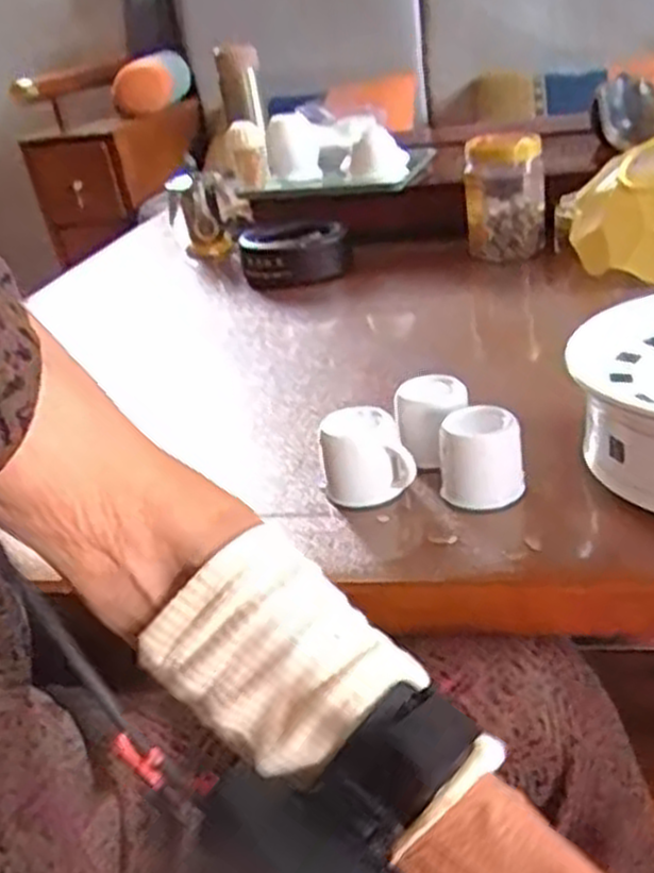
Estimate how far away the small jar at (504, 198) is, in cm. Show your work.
Opposite edges: (500, 133), (507, 263)
Physical size ≈ 15.6 cm
Apparent size = √((507 - 500)² + (263 - 133)²) = 130 px
Focal length ≈ 840 px
Distance from the camera = focal length · physical size / apparent size = 840 · 15.6 / 130 = 100.8 cm
